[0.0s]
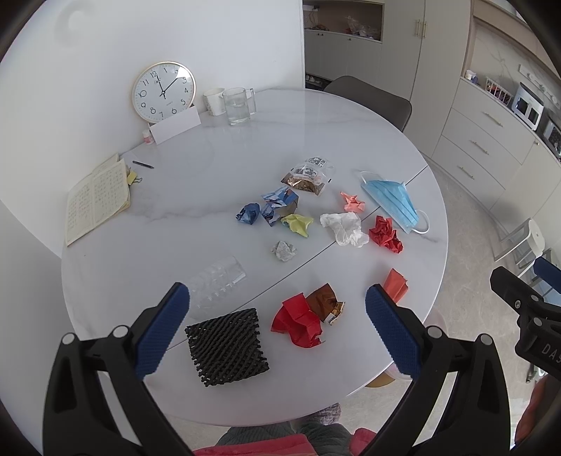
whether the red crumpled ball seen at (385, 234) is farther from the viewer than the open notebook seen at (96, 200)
no
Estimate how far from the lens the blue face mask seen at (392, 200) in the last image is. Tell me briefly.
Close to 415 mm.
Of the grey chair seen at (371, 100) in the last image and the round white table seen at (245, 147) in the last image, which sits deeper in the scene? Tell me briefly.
The grey chair is the more distant one.
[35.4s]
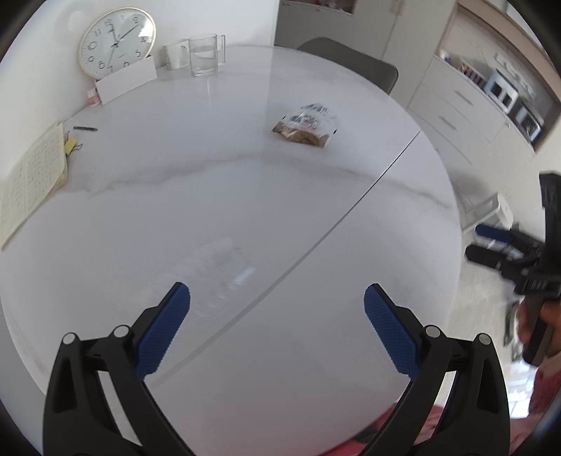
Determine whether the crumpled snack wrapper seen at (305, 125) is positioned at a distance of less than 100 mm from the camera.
no
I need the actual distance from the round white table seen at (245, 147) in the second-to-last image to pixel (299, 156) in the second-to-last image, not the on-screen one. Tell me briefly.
It's about 167 mm.
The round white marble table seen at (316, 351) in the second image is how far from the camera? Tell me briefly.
Close to 194 mm.
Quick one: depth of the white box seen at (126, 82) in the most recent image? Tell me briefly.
Approximately 395 mm.
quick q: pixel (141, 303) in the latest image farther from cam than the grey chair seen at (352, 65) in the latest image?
no
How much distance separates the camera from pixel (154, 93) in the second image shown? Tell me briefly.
Around 391 mm.
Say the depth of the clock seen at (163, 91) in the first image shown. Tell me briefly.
The camera is 602 mm from the clock seen at (163, 91) in the first image shown.
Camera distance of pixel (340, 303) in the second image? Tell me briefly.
Roughly 222 mm.
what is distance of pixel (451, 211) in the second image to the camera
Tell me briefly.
Pixel (451, 211) in the second image sits about 321 mm away.
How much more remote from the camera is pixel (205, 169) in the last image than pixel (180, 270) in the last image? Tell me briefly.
71 mm more distance.
